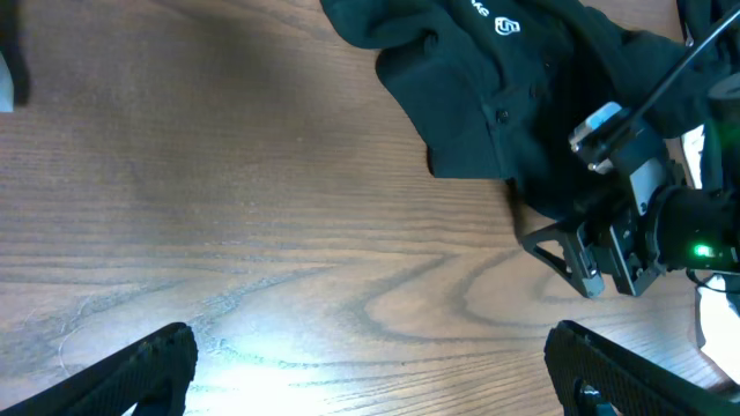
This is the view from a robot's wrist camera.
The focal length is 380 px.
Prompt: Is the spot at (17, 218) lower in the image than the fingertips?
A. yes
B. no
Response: B

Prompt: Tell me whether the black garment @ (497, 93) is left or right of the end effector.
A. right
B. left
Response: A

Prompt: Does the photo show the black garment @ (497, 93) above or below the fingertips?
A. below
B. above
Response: B

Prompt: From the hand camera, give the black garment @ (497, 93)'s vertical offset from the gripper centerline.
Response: up by 0.02 metres

